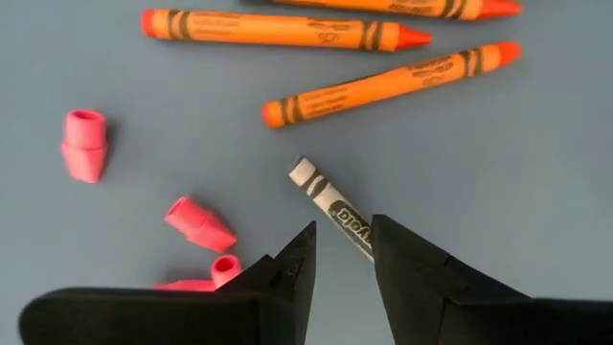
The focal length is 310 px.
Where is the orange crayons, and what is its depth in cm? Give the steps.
Pixel: (383, 88)
Endpoints: (263, 117), (521, 49)
Span in the image = sqrt((521 - 263)**2 + (117 - 49)**2) = 267 px
Actual span ~ 9.2 cm
Distance = focal length * actual span / span in the image = 310 * 9.2 / 267 = 10.7 cm
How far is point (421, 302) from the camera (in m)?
0.068
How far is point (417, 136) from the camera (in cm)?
11.5
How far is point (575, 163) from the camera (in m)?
0.118
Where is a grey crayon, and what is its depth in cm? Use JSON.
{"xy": [329, 203], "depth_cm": 11.2}
